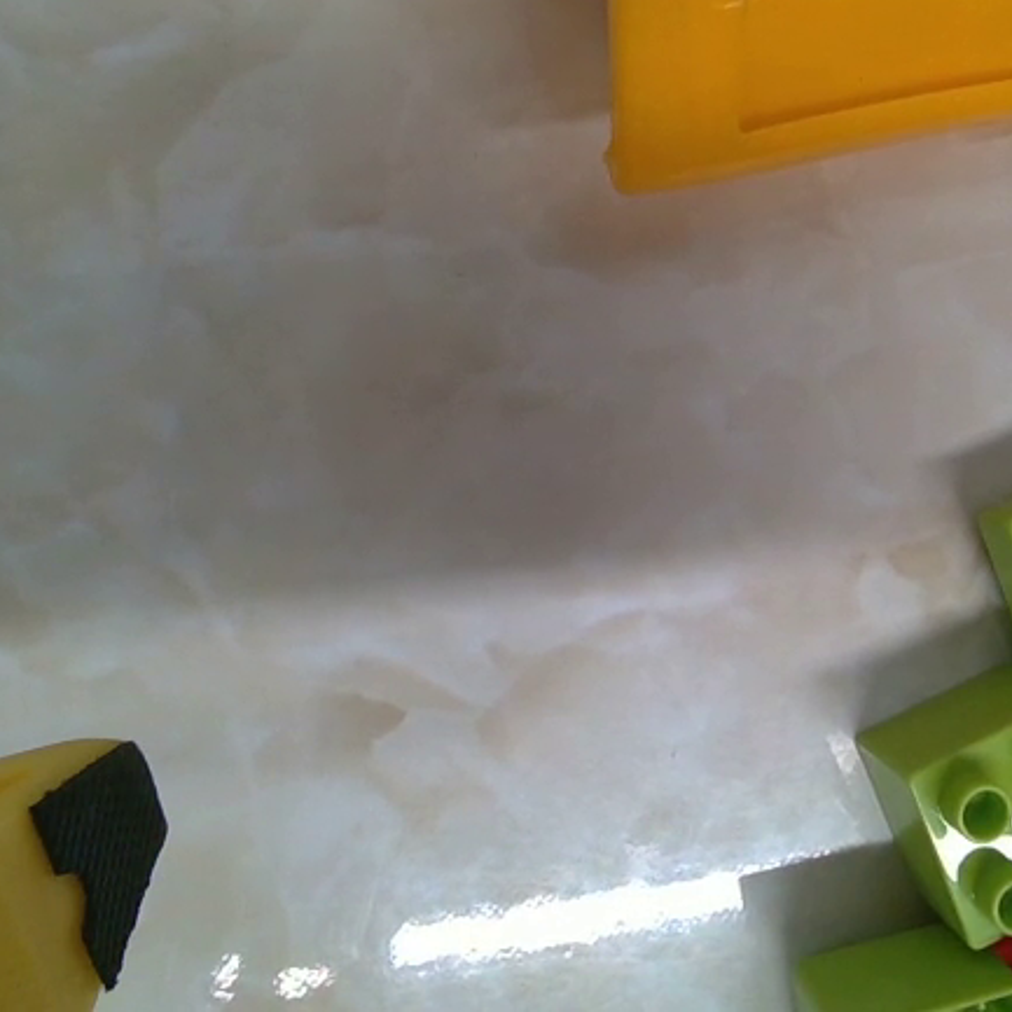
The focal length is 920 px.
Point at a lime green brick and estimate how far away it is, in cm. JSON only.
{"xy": [922, 971], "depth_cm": 14.7}
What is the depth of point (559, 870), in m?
0.152
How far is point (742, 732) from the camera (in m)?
0.156
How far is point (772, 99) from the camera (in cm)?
11.6
